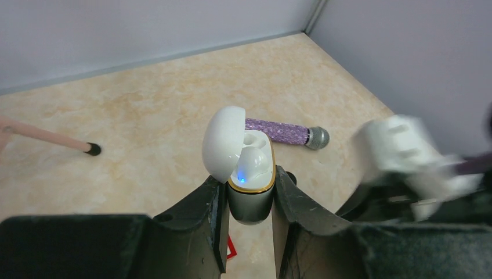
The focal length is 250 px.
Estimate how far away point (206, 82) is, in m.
0.595
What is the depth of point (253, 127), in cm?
50.2
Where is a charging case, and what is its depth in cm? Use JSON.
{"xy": [238, 157], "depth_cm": 10.6}
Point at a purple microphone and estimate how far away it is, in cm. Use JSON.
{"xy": [291, 133], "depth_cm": 52.2}
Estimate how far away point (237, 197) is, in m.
0.112
